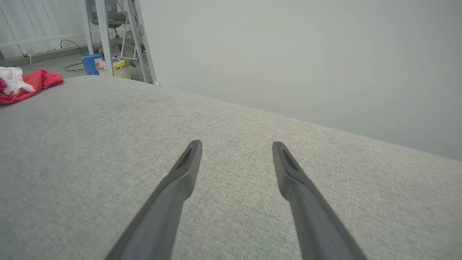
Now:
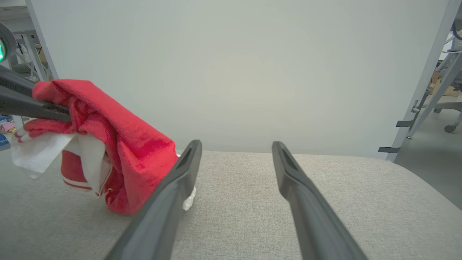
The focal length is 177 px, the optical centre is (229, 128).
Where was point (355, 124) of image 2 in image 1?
out of view
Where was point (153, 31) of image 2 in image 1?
out of view
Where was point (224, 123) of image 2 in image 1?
[319, 87]
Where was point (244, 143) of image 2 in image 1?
[340, 121]
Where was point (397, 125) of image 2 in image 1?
out of view
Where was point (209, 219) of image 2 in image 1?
hidden
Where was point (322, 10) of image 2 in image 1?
out of view
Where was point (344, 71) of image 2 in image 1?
out of view
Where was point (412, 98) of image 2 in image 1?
out of view
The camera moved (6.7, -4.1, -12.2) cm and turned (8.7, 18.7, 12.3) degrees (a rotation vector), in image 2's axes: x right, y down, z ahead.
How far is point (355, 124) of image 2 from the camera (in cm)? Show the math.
Same point in image 1: out of view, so can't triangulate
Depth by eye ≈ 52.8 cm
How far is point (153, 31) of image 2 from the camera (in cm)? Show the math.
Same point in image 1: out of view, so can't triangulate
Depth by eye ≈ 50.8 cm
